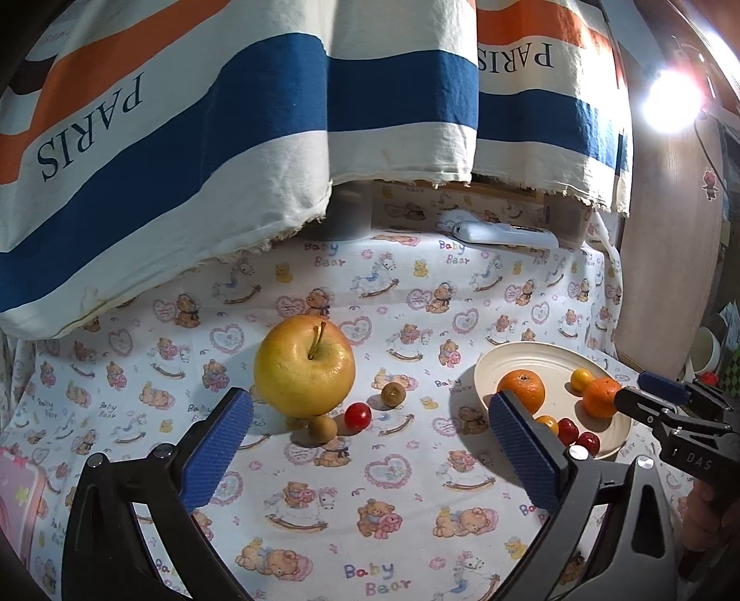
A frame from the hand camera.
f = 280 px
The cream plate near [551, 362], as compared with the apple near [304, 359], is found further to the right in the image.
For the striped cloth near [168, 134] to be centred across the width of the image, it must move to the right.
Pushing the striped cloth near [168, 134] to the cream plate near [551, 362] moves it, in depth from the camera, farther
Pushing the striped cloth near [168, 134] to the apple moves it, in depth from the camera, farther
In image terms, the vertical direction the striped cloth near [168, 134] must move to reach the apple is down.
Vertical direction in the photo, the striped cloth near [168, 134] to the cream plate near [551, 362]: down.
